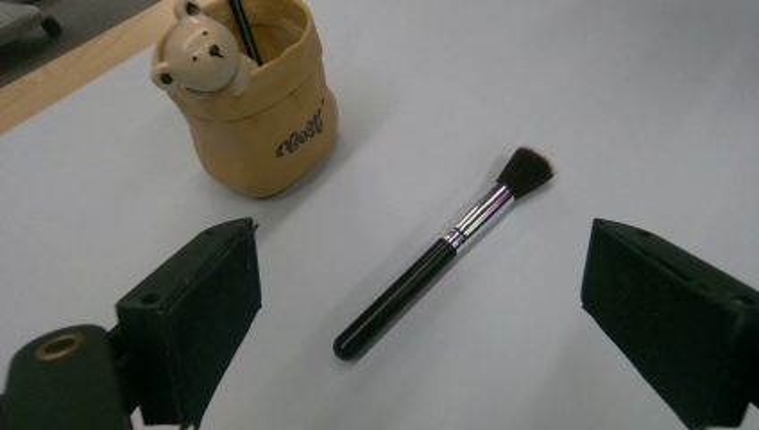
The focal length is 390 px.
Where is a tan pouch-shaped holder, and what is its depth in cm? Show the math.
Pixel: (264, 129)
Edge pixels: (179, 110), (323, 71)
Span in the image = √((323 - 179)² + (110 - 71)²) = 149 px
Physical span ≈ 7.1 cm
Distance = focal length × physical span / span in the image = 390 × 7.1 / 149 = 18.6 cm
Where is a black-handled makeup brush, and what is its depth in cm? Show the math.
Pixel: (528, 172)
Edge pixels: (340, 358), (541, 156)
Span in the image = √((541 - 340)² + (358 - 156)²) = 285 px
Physical span ≈ 14.4 cm
Distance = focal length × physical span / span in the image = 390 × 14.4 / 285 = 19.7 cm
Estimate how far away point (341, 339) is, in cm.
17.2
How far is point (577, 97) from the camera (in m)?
0.25
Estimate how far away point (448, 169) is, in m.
0.23
